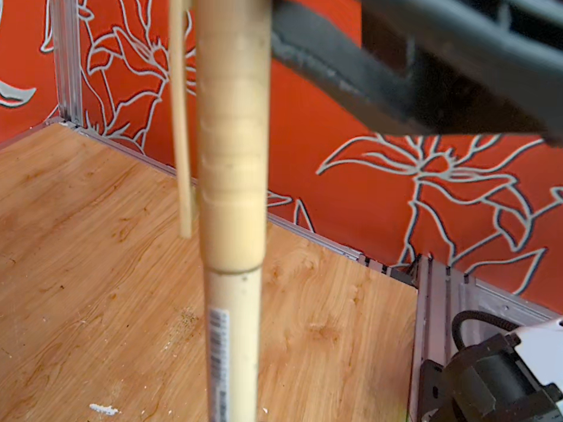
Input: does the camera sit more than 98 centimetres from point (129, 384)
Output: no
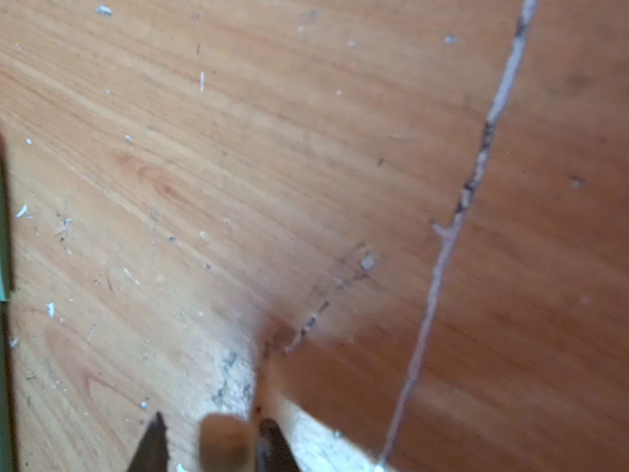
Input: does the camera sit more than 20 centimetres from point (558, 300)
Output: no
